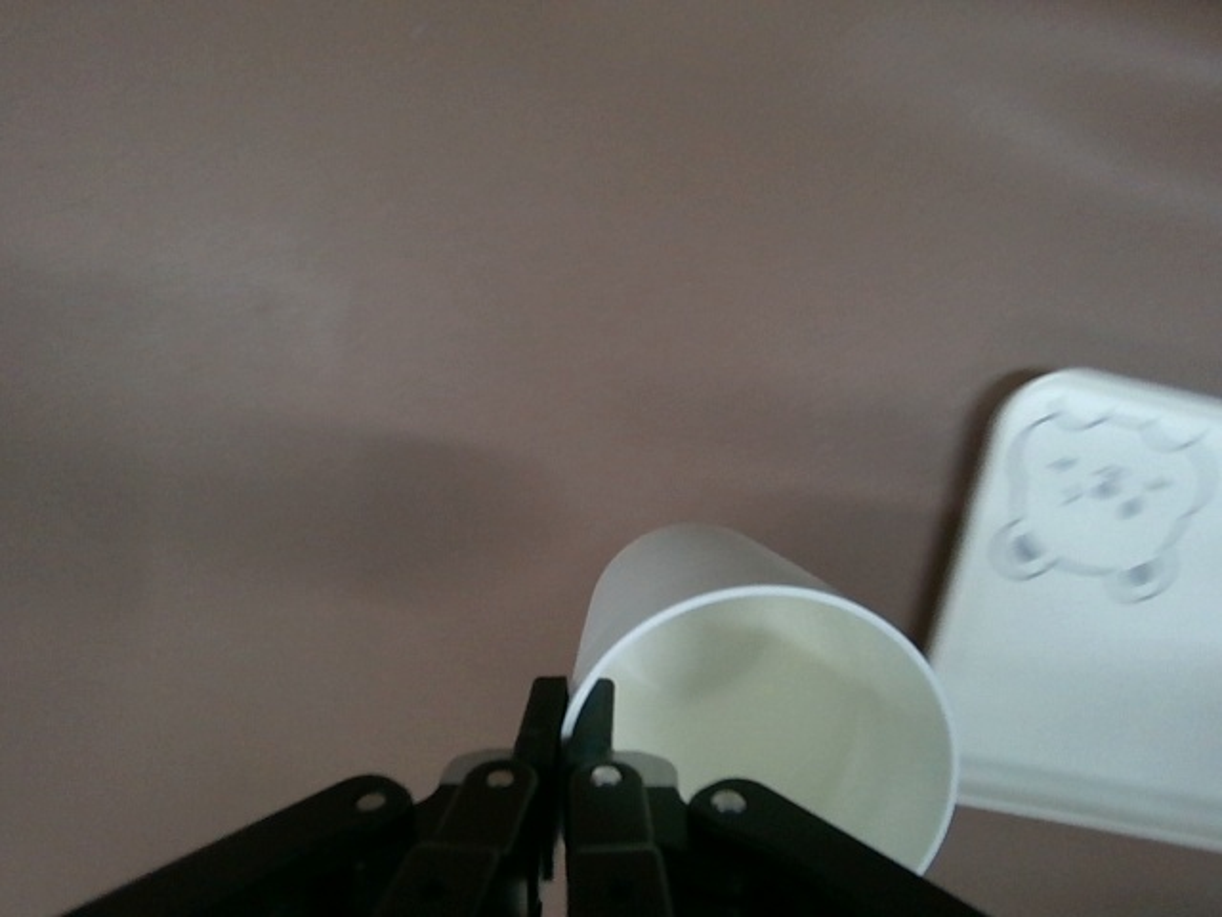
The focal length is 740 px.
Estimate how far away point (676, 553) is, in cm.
20.0
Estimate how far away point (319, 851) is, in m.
0.101
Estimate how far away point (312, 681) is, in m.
0.360
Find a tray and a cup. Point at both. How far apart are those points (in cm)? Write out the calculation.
Tray: pixel (1087, 631), depth ≈ 36.9 cm
Cup: pixel (766, 709), depth ≈ 20.6 cm
Gap in the image plane ≈ 19.5 cm
Depth gap = 36.9 − 20.6 = 16.3 cm
Straight-line distance = √(gap in the image plane² + depth gap²) = √(19.5² + 16.3²) = 25.4 cm
